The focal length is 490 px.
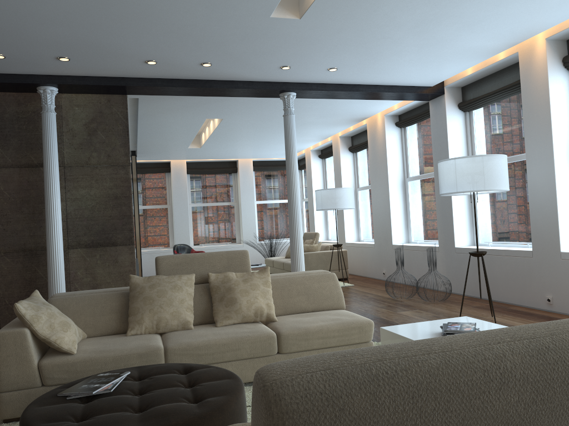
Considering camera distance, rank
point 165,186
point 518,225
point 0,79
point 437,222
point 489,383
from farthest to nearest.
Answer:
point 165,186
point 437,222
point 518,225
point 0,79
point 489,383

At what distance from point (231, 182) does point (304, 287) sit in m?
9.88

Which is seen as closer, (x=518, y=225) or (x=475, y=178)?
(x=475, y=178)

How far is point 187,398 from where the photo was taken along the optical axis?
7.60 ft

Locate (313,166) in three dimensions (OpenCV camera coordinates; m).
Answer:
(0.73, -1.18, 12.55)

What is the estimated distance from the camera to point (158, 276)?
388 centimetres

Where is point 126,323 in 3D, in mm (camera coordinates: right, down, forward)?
(-1193, 840, 3733)

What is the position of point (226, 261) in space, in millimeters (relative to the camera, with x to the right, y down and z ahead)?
(-487, 412, 4171)

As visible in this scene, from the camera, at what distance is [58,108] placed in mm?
6003

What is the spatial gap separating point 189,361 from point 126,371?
60 centimetres

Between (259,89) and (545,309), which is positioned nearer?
(545,309)

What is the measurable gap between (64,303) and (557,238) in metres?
4.91

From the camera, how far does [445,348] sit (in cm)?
75

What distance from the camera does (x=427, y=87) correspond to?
703 centimetres

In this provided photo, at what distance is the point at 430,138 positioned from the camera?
26.7 feet

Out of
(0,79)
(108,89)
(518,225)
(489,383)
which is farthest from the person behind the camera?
(518,225)

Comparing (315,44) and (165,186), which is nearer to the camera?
(315,44)

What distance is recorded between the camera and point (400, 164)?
8.88m

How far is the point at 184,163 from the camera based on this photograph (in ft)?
43.1

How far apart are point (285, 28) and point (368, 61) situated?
58.8 inches

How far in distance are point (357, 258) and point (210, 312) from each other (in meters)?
6.61

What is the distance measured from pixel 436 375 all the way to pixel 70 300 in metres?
3.56

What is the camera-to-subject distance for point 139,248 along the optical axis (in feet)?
37.2
